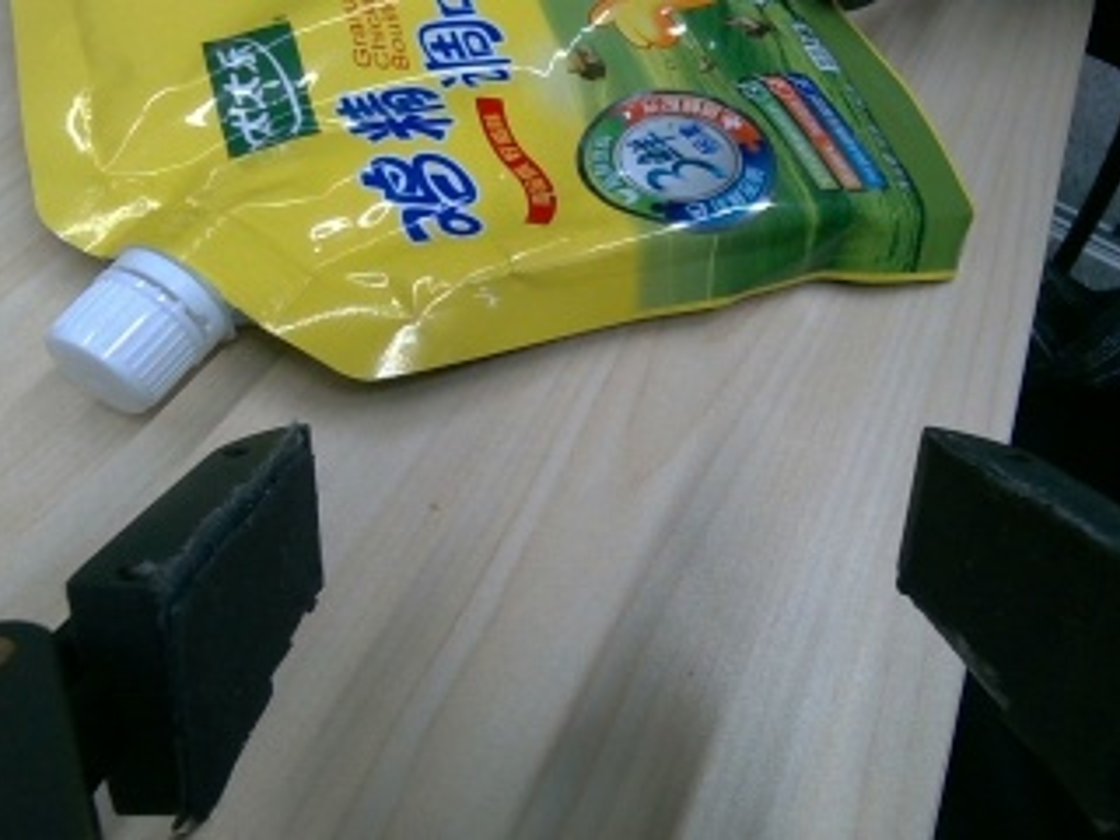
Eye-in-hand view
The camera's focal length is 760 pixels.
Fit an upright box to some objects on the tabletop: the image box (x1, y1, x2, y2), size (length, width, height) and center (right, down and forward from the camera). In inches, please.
1. white round object: [46, 248, 234, 413], [1.0, 0.8, 0.6], [-2.9, -0.5, 5.3] in

